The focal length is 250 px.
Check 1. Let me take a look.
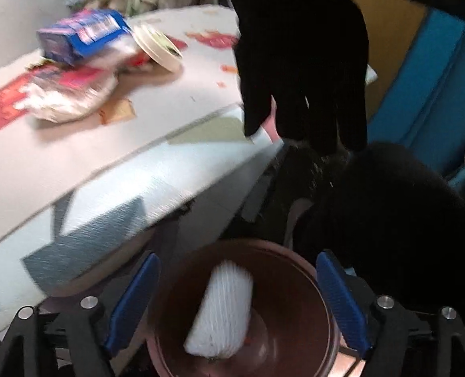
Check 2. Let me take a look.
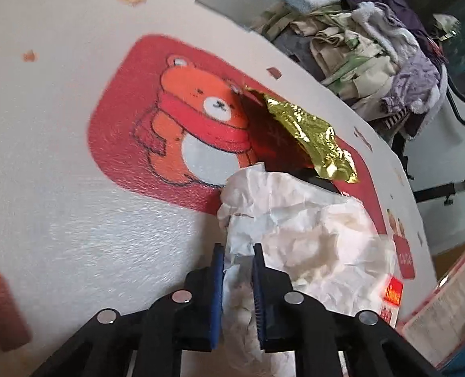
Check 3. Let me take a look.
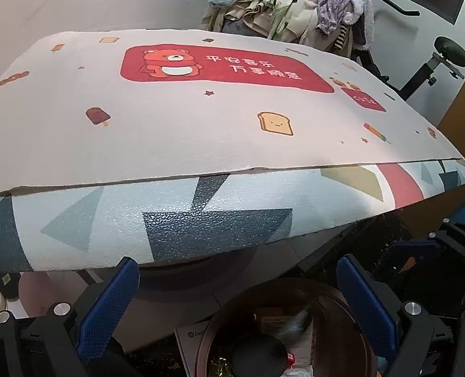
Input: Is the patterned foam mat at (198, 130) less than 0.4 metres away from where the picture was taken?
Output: yes
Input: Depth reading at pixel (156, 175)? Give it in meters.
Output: 0.19 metres
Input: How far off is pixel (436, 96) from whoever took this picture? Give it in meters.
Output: 0.99 metres
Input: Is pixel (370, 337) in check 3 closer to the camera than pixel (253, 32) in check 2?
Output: yes
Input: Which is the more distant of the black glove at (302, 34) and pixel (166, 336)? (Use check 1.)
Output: pixel (166, 336)
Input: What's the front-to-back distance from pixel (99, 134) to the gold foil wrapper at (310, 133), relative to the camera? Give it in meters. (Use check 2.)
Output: 0.07 metres
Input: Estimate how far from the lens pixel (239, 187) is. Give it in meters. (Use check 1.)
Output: 0.85 metres
